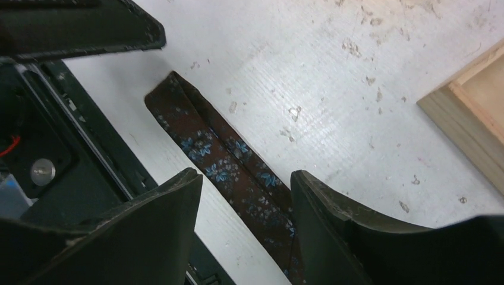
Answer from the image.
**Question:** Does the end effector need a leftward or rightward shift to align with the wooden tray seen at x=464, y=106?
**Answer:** Right

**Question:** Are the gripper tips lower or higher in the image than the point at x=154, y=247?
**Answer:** Higher

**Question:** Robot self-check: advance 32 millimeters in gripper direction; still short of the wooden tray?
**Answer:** Yes

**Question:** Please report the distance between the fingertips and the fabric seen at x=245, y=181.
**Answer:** About 86 millimeters

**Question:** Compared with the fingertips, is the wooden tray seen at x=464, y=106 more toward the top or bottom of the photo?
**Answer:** Top

